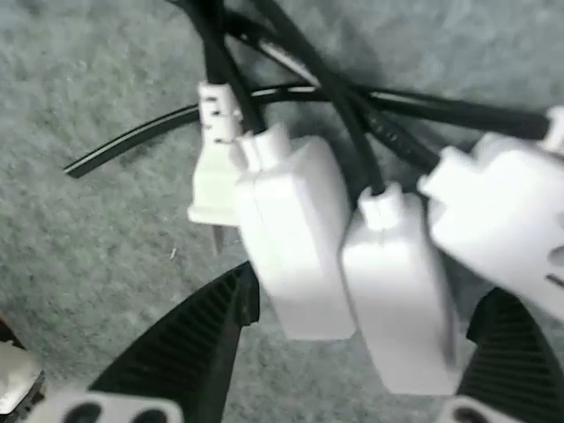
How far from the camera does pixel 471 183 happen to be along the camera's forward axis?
88 mm

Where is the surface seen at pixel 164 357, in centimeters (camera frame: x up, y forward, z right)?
(-3.2, 8.8, -2.8)

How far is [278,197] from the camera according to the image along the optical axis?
0.091 m

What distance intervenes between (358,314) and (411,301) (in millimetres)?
14

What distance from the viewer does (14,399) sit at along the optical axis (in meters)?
0.200

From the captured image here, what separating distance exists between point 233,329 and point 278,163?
47 millimetres

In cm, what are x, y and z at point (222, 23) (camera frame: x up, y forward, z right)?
(4.4, 9.3, -1.6)

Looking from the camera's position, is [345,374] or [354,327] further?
[345,374]

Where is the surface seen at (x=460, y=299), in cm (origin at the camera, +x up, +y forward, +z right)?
(-2.7, 12.3, 5.2)

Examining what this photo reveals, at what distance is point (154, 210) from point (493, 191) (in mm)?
104

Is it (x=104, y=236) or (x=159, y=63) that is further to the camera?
(x=104, y=236)

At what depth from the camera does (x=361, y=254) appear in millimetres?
94

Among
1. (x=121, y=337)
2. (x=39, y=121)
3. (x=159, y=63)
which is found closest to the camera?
(x=159, y=63)

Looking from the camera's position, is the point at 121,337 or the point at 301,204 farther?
the point at 121,337

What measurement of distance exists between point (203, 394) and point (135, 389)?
0.53 inches

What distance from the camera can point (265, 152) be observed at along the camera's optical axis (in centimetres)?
9.5

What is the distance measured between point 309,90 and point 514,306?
75 millimetres

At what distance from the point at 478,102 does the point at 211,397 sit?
0.090 metres

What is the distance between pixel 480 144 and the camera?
9.3 cm

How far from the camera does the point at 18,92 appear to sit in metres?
0.125

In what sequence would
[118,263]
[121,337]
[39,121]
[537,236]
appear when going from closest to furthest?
[537,236] < [39,121] < [118,263] < [121,337]

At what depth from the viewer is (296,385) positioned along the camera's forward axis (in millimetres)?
165

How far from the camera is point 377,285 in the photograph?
9.6cm
